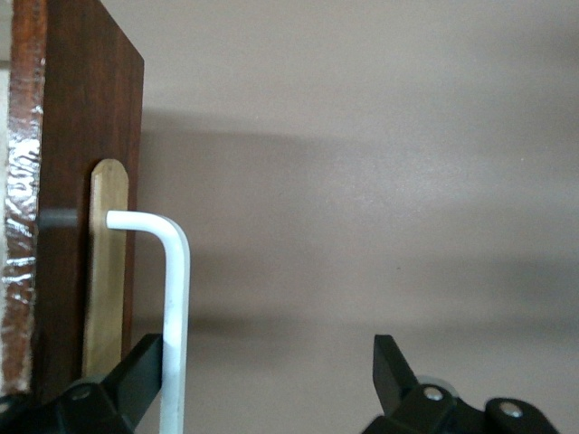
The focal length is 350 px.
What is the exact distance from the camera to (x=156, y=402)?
0.941 feet

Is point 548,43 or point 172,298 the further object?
point 548,43

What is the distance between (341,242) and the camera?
28.6 centimetres

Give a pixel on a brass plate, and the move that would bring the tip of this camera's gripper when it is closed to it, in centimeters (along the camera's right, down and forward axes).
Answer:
(109, 262), offset (-6.8, -4.4, -1.5)

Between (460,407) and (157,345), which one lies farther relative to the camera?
(157,345)

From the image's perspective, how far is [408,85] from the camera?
286 mm

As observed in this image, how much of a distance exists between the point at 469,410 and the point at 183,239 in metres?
0.12

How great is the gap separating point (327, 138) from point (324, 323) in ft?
0.49

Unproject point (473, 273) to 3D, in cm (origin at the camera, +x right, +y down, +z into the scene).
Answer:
(14.9, 4.3, 28.6)

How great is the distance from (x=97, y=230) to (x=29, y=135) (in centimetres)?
4.5

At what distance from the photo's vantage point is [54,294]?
121mm

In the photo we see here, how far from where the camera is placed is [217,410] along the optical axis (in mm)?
287

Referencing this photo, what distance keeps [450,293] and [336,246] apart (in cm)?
10.2

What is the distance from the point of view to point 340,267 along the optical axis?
0.940ft

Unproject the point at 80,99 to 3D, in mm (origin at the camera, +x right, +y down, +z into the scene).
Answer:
(-82, -47, 134)

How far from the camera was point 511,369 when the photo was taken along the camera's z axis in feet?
0.94

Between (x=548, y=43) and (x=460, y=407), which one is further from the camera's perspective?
(x=548, y=43)

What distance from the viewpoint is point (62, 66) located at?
0.401 ft

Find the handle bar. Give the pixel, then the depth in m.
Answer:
(176,298), 0.142 m
